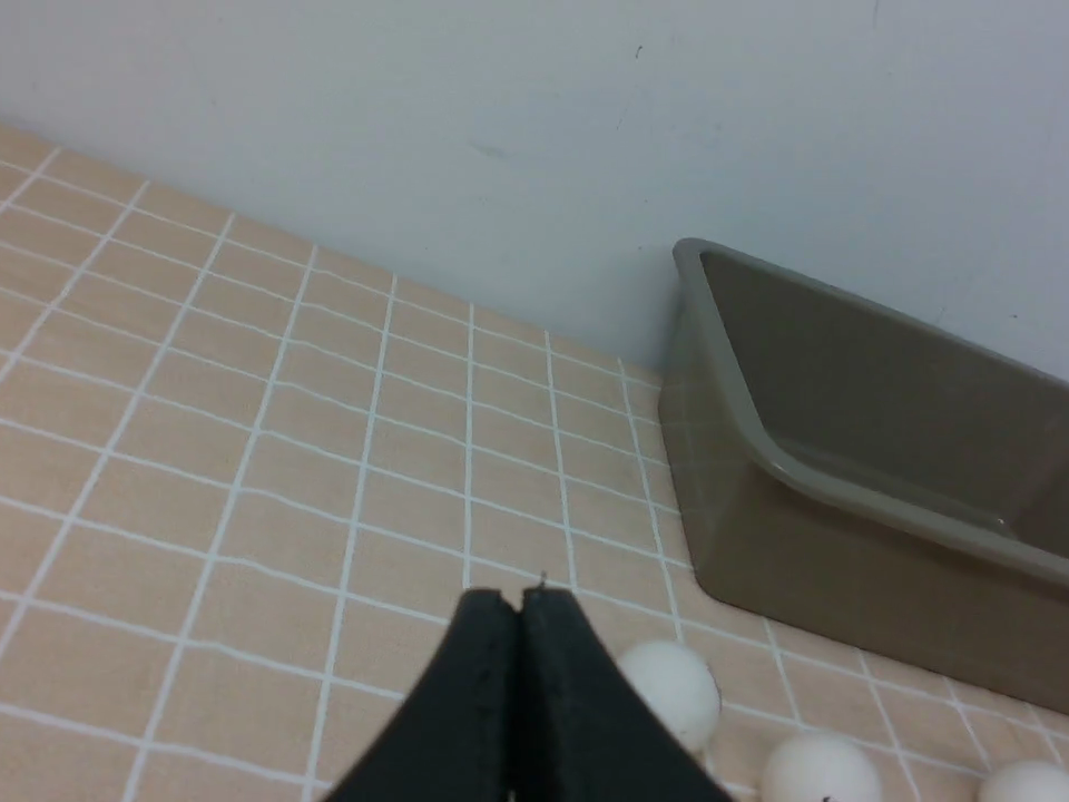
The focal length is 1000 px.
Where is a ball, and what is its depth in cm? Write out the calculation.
Position in the image: (667, 672)
Edge pixels: (644, 643), (713, 730)
Size in the image = √((713 − 644)² + (730 − 643)²) = 111 px
True size ≈ 3.7 cm
Depth = focal length × true size / size in the image = 1000 × 3.7 / 111 = 33.3 cm
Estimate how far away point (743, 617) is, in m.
0.457
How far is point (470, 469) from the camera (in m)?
0.466
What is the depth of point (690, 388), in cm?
51.5
